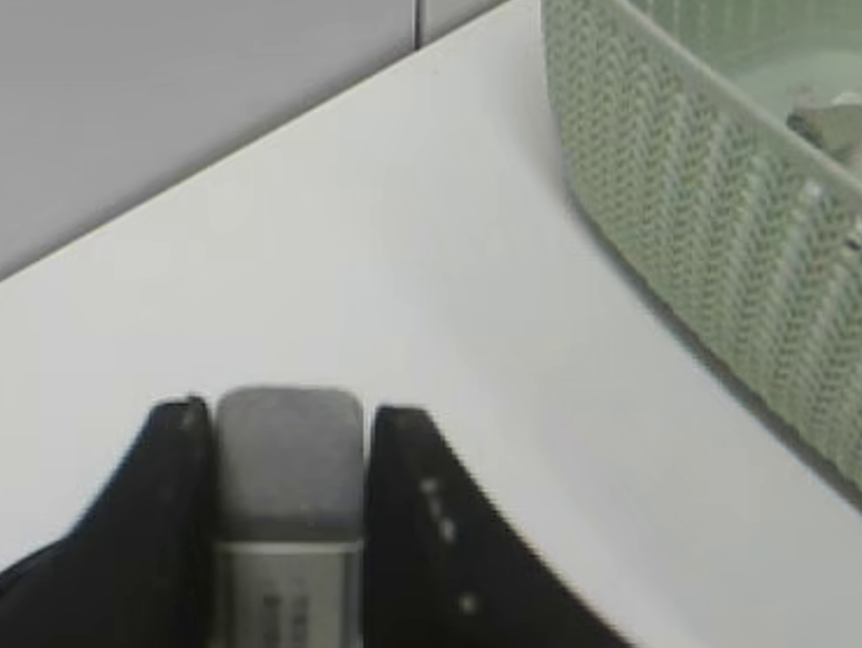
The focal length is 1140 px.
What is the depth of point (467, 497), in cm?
9.7
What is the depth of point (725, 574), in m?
0.25
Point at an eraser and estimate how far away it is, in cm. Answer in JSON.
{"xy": [287, 562], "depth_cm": 10.5}
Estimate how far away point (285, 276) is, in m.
0.32
